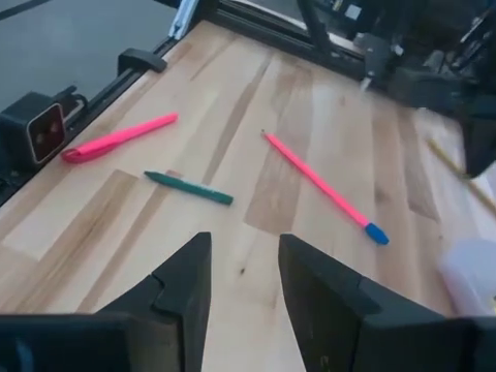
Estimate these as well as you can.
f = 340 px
Q: If a strip of tape covers one side edge of the picture far enough to hide the pink pencil at (322, 190) but not the green pen at (191, 188), which edge is it on: left or right?
Options: right | left
A: right
Q: Sweeping sideways from the photo's centre, which direction gets you to the edge without ever passing the pink marker at (120, 138), right or left?
Options: right | left
A: right
Q: Which way should the gripper drift, right or left, to steer clear of the pink marker at (120, 138)?
Options: right | left
A: right
Q: Would a person facing the camera see the pink pencil at (322, 190) to the right of the green pen at (191, 188)?
Options: yes | no
A: no
